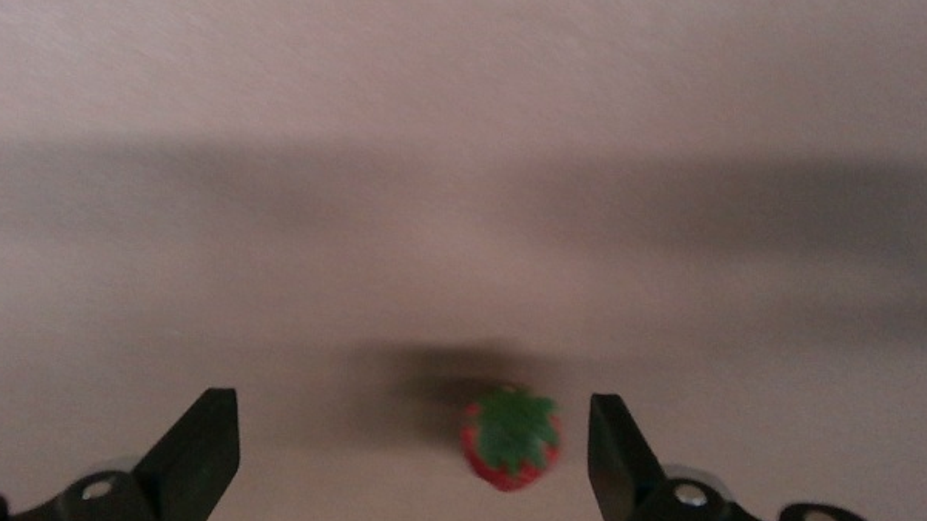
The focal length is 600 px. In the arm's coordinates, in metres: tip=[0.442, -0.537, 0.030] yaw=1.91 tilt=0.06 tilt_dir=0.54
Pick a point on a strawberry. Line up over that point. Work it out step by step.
Strawberry: at (511, 435)
Going straight down, the gripper lands at: (420, 371)
Offset right in the image ≈ 0.027 m
Offset up in the image ≈ -0.010 m
Image right, in the arm's axes = (cos(yaw), sin(yaw)) = (cos(1.91), sin(1.91)) = (-0.333, 0.943)
Image up, in the arm's axes = (-sin(yaw), cos(yaw)) = (-0.943, -0.333)
Move = offset right * image right + offset up * image up = 0.027 * (-0.333, 0.943) + (-0.010) * (-0.943, -0.333) = (0.000, 0.029) m
Goal = tip + move = (0.442, -0.537) + (0.000, 0.029) = (0.442, -0.508) m
Distance to move = sqrt(0.000^2 + 0.029^2) = 0.029 m
Lined up to begin with (within 0.02 m)? 0.029 >= 0.02, so no
